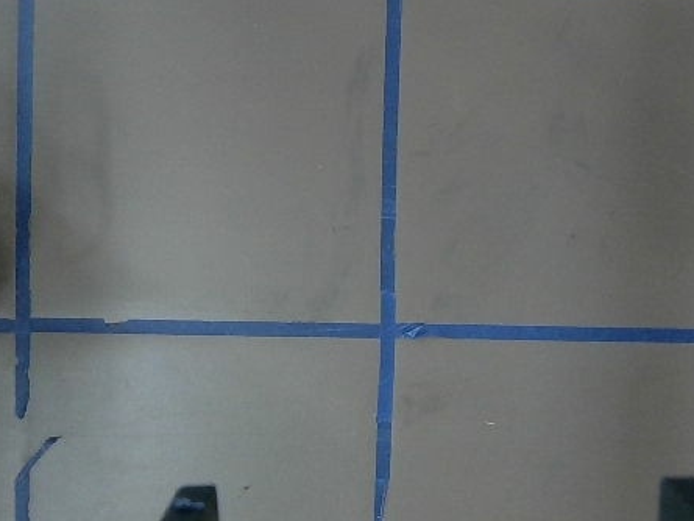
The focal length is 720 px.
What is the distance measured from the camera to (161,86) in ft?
1.564

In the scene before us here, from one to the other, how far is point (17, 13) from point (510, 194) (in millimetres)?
343

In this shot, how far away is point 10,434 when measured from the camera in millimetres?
501

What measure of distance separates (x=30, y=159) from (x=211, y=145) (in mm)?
119

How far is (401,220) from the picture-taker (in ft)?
1.574

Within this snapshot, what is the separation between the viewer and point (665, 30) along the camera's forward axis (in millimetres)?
464

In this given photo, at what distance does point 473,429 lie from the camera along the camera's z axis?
49.2 cm

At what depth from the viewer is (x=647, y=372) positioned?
48.6cm

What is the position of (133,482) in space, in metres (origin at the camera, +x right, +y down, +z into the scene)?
(-0.144, 0.150, 0.502)

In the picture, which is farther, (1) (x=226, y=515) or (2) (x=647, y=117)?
(1) (x=226, y=515)

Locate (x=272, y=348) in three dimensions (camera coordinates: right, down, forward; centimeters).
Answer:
(-5.0, 5.9, 49.1)

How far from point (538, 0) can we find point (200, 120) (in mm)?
235

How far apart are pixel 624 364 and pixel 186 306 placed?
29.8 cm

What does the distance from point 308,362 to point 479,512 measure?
15.6 cm

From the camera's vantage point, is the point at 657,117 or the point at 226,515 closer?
the point at 657,117

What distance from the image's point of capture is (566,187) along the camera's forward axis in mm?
474

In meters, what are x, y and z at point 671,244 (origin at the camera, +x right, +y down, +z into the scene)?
(0.218, -0.011, 0.477)

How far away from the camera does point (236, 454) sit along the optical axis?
49.8cm

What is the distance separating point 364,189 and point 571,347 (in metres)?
0.176

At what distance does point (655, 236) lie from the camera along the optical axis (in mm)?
477
